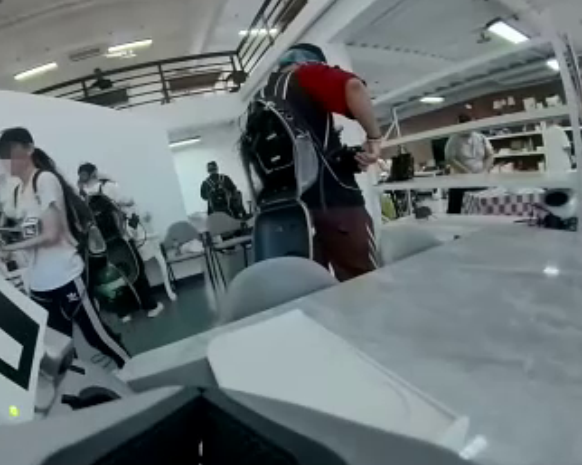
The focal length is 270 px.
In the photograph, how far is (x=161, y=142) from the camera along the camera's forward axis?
9.456 ft

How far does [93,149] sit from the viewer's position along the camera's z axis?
2.472 meters

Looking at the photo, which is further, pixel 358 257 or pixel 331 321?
pixel 358 257

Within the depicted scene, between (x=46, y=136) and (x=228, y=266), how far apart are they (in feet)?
8.793

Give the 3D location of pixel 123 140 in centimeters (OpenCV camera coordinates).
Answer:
(-183.3, -110.9, 265.3)

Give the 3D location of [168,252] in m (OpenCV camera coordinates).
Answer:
(-1.344, 0.212, 2.819)

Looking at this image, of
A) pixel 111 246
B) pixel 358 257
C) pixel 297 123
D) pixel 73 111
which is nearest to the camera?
pixel 297 123

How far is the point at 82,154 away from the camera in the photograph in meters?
2.412

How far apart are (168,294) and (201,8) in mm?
6382

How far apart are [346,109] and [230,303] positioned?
0.805 meters

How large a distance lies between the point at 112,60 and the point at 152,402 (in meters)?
7.704

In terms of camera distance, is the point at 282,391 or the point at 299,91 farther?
the point at 299,91

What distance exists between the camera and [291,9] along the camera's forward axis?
3.356m

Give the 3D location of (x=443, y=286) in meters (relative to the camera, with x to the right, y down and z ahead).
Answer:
(0.313, 0.103, 0.548)

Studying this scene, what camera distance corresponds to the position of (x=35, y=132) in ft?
6.903

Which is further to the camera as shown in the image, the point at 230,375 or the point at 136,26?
the point at 136,26

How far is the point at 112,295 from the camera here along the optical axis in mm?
2191

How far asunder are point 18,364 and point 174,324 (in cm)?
234.0

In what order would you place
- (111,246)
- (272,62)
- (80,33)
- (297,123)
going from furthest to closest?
(80,33), (272,62), (111,246), (297,123)

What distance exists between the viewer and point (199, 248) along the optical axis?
2868 mm

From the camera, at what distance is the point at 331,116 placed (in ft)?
3.781

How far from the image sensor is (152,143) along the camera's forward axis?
282.8cm

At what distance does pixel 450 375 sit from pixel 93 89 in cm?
562.4
